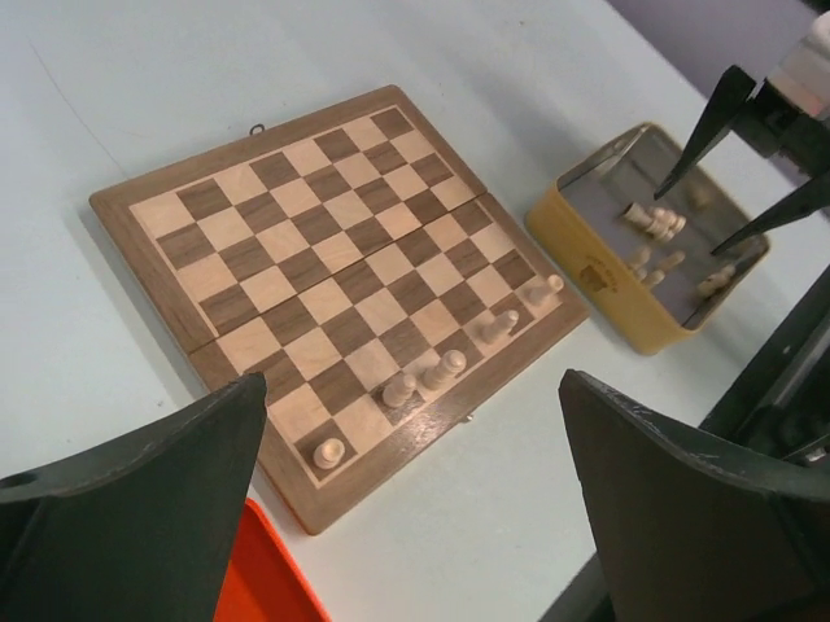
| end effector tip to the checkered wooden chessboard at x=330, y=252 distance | 26 cm |
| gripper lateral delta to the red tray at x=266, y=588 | left: 9 cm |
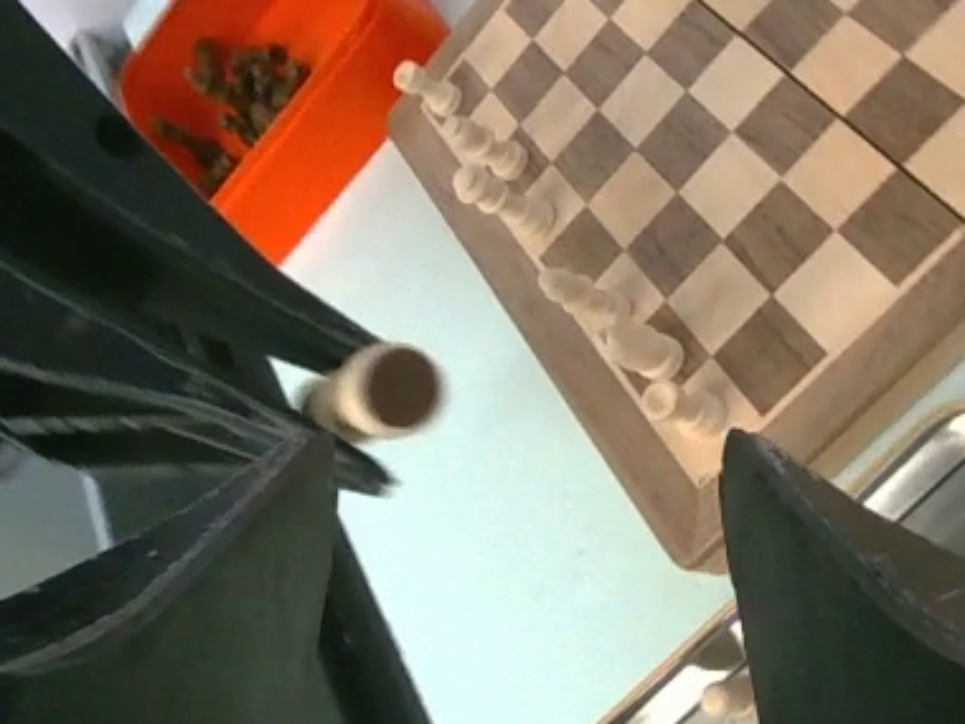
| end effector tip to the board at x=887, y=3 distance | 26 cm |
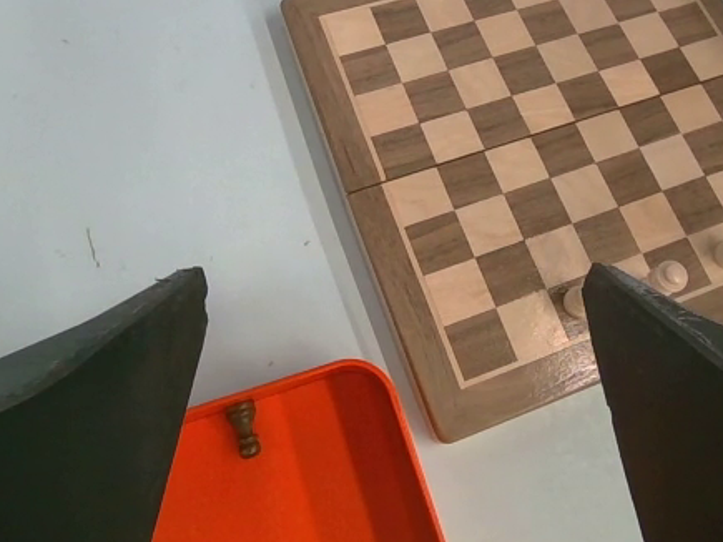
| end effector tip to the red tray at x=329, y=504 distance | 23 cm |
